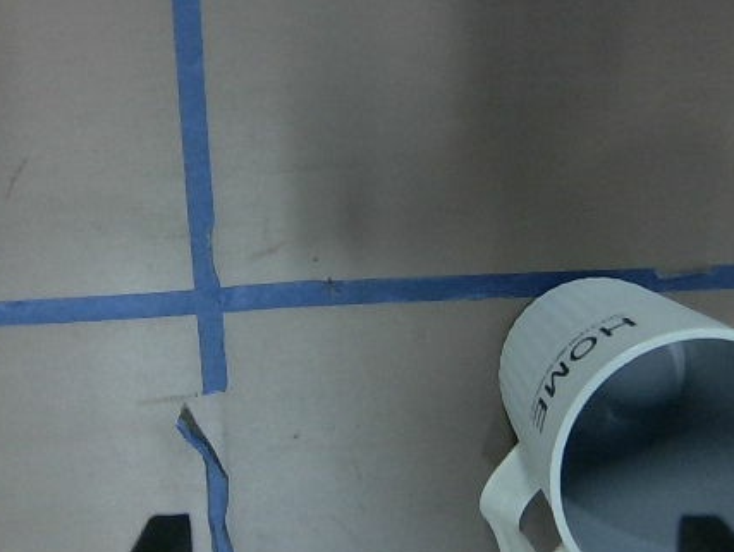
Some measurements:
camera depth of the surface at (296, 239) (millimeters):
307
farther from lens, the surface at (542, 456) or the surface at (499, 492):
surface at (499, 492)
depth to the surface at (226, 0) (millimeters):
290
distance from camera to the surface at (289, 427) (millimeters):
319
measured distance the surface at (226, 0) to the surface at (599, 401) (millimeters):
211
